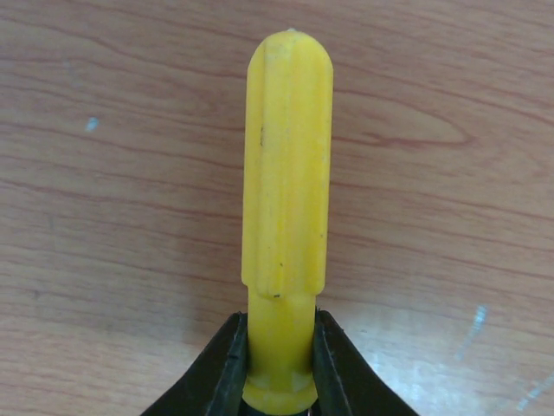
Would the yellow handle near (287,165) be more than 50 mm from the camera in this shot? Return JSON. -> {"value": true}
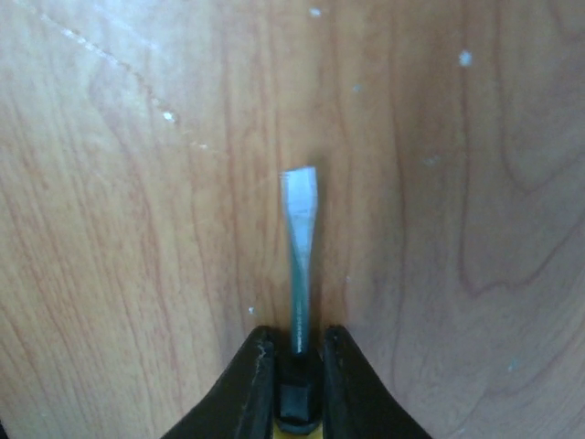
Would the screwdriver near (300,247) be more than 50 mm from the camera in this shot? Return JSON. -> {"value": true}
